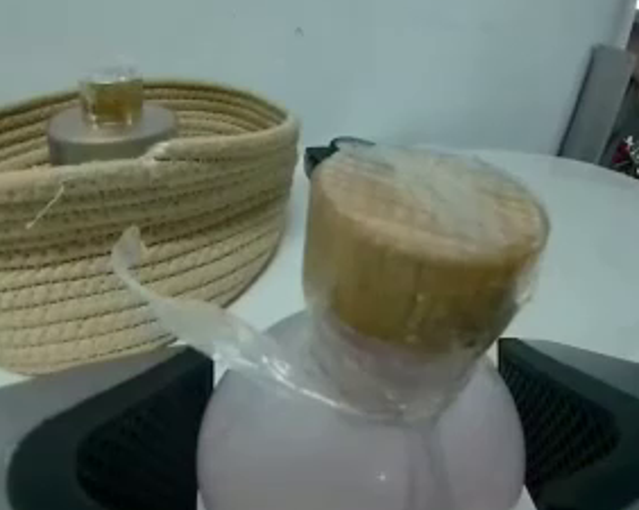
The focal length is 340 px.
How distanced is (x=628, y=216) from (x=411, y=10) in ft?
1.27

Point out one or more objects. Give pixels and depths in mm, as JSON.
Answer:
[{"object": "small lidded jar", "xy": [114, 121], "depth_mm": 144}, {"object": "basket", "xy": [84, 227], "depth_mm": 112}]

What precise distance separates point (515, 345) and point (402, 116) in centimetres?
37.3

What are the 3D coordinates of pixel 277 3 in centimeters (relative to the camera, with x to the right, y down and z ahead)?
(-3.9, -19.9, 22.8)

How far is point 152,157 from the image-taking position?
0.371 feet

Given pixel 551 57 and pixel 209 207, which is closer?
pixel 209 207

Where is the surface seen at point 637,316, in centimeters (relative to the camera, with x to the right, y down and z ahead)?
(23.3, 5.9, 19.8)

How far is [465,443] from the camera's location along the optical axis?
3.26 inches

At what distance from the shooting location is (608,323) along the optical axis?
0.631 feet

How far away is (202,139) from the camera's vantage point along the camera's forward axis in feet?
0.41

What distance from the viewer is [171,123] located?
163mm

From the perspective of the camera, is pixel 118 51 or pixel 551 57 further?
pixel 551 57

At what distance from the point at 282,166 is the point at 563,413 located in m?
0.16

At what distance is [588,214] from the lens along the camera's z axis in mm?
332

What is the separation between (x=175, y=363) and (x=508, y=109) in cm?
69.9

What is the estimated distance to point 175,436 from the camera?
90mm

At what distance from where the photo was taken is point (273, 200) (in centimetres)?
18.7

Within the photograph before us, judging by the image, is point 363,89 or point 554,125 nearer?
point 363,89
